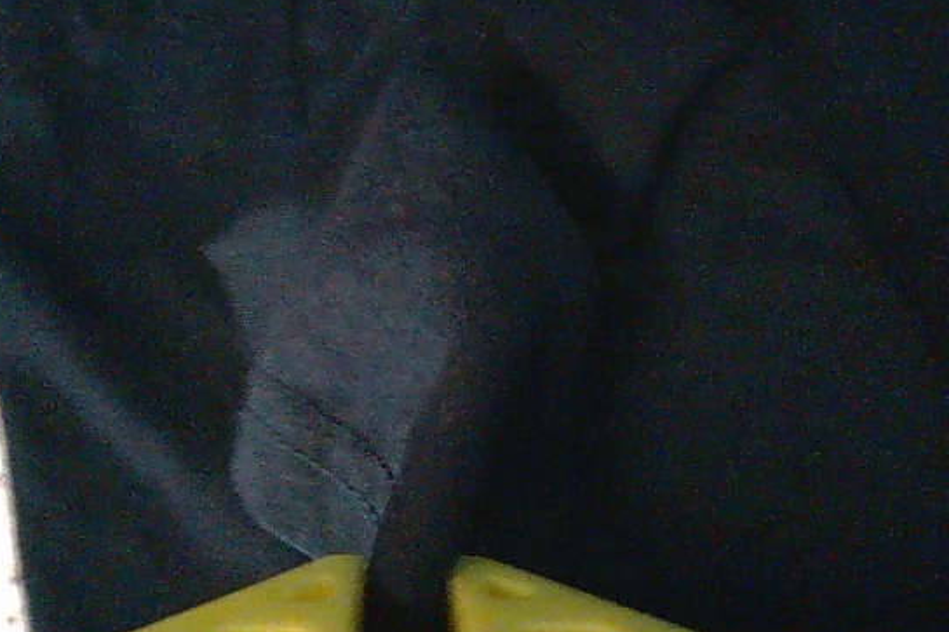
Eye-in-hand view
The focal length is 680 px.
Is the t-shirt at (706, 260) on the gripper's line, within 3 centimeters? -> no
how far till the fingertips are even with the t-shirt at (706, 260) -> 0.049 meters
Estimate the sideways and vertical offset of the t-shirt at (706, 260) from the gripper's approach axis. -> 0.055 meters to the right and 0.030 meters up
